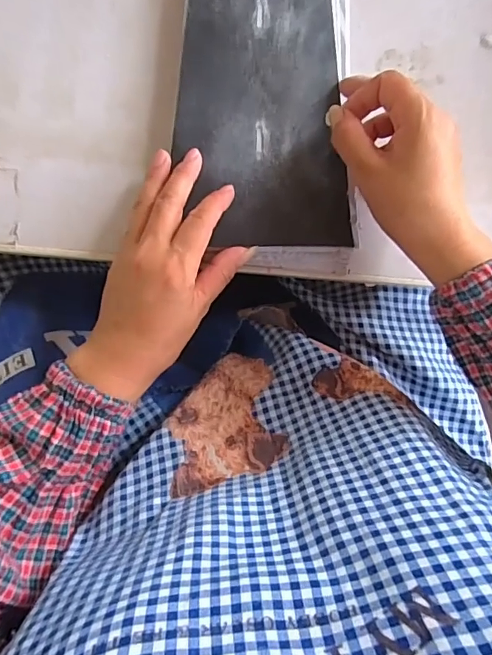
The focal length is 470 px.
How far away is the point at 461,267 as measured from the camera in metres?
0.286

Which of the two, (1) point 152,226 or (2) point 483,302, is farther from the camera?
(1) point 152,226

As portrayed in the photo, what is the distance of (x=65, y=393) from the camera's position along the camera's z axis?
0.306 m

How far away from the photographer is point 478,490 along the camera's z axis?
0.264m

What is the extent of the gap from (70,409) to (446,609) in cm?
23.2

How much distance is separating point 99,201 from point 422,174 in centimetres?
23.6

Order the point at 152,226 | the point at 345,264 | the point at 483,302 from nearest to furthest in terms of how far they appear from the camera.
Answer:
the point at 483,302
the point at 152,226
the point at 345,264

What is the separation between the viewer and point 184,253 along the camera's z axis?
1.008ft

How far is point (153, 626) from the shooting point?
20.2 cm

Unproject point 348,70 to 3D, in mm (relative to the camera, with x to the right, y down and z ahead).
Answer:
(83, -207, 366)

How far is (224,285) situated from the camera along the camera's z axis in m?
0.342

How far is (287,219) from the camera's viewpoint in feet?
1.144

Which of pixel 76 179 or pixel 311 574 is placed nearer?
pixel 311 574

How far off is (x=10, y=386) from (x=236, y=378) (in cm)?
17.8

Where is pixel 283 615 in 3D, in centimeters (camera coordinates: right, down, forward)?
(1.6, 12.6, 20.9)

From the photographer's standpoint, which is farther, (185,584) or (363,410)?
(363,410)

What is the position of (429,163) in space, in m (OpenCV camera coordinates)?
(0.112, -0.100, 0.279)

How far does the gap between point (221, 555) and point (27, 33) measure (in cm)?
39.0

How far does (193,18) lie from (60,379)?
0.277 meters

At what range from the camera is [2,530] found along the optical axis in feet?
0.944

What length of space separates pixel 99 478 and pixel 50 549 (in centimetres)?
5.5

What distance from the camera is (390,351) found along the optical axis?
388 mm

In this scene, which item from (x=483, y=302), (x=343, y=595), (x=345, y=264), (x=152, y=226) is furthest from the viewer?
(x=345, y=264)
